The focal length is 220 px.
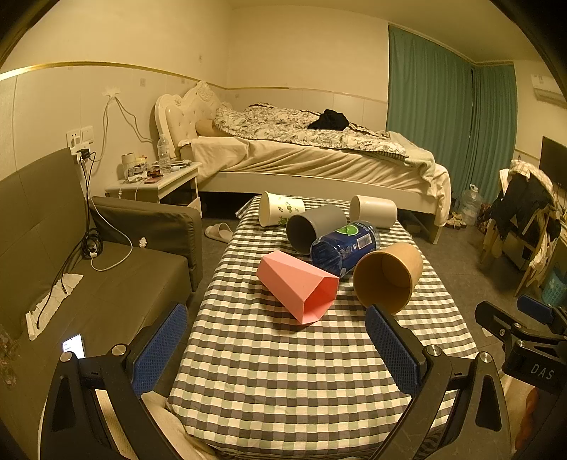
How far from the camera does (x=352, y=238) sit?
0.308m

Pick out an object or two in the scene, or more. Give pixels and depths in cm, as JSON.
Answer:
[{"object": "white patterned cup", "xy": [280, 209], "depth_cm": 42.0}, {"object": "brown paper cup", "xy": [388, 278], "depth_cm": 31.0}, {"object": "plain white cup", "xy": [374, 211], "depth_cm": 44.2}, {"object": "nightstand", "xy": [156, 180], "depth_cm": 90.0}, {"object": "blue bottle", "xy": [346, 246], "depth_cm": 29.4}, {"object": "bed", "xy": [319, 159], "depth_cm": 124.9}]

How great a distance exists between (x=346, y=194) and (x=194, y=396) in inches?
53.25

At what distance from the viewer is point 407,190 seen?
1.239 metres

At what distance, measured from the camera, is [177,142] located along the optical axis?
129.9cm

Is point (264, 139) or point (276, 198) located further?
point (264, 139)

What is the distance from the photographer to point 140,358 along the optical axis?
61 mm

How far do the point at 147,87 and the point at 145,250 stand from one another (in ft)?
3.699

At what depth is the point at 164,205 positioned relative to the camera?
2.359 feet

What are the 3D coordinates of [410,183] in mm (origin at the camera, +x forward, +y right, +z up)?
(1225, 912, 399)

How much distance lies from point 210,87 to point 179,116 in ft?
3.155

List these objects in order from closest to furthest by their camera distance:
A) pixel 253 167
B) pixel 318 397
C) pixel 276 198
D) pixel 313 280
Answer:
pixel 318 397 < pixel 313 280 < pixel 276 198 < pixel 253 167

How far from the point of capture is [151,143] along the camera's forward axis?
1194mm

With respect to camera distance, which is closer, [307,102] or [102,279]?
[102,279]

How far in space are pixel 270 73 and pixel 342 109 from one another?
1.008 metres

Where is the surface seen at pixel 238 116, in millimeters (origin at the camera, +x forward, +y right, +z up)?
(1483, -288, 985)

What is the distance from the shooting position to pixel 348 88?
6.916 feet

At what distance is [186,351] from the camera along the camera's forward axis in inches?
8.21
